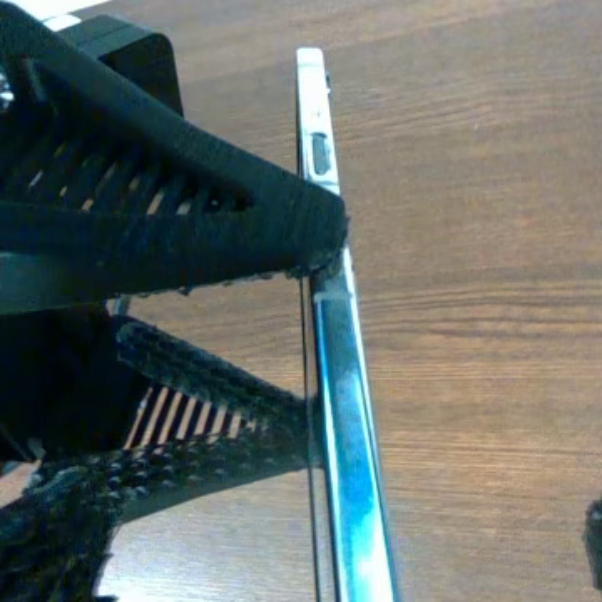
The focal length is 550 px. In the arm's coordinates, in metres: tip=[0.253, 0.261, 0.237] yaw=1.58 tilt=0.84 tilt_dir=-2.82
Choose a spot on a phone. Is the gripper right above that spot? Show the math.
Phone: at (336, 352)
Where the gripper would land: (494, 505)
Error right in the image ≈ 0.004 m
Error up in the image ≈ 0.021 m
Image right, in the arm's axes = (cos(yaw), sin(yaw)) = (cos(1.58), sin(1.58)) = (-0.009, 1.000)
Image up, in the arm's axes = (-sin(yaw), cos(yaw)) = (-1.000, -0.009)
Move = error right × image right + error up × image up = 0.004 × (-0.009, 1.000) + 0.021 × (-1.000, -0.009) = (-0.021, 0.004) m
Goal = tip + move = (0.253, 0.261) + (-0.021, 0.004) = (0.232, 0.265) m
Distance to move = √((-0.021)² + 0.004²) = 0.021 m
Lined up (within 0.02 m)? 0.021 ≥ 0.02, so no
